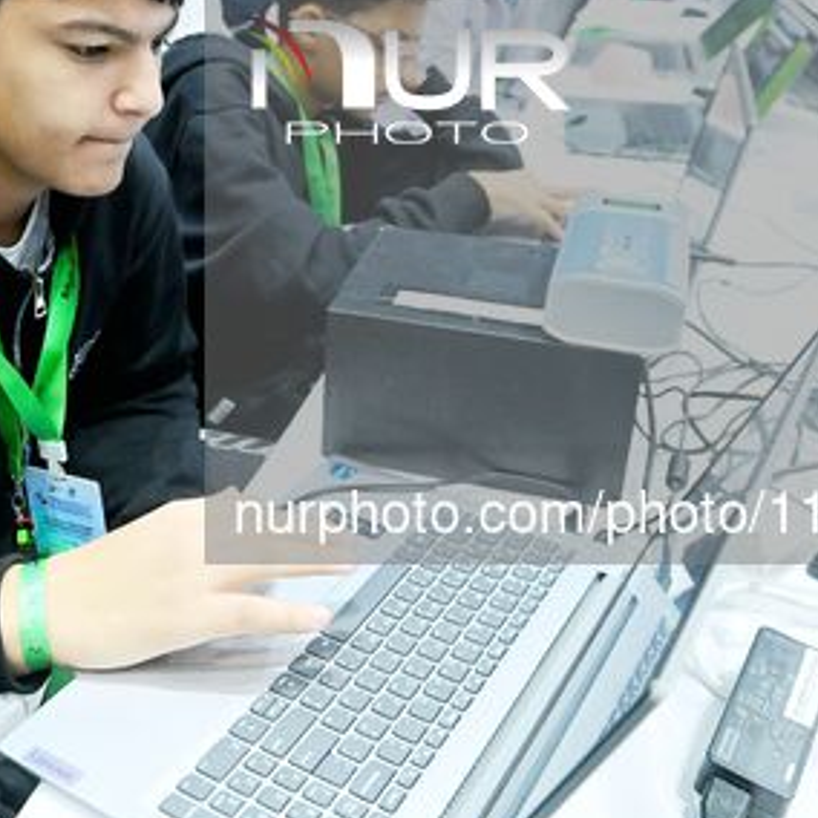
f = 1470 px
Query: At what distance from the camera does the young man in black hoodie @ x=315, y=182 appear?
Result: roughly 169.1cm
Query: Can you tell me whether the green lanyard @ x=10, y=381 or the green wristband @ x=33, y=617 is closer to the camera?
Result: the green wristband
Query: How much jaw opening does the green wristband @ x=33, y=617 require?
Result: roughly 1.5cm
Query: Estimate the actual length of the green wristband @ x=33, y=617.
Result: roughly 6.3cm
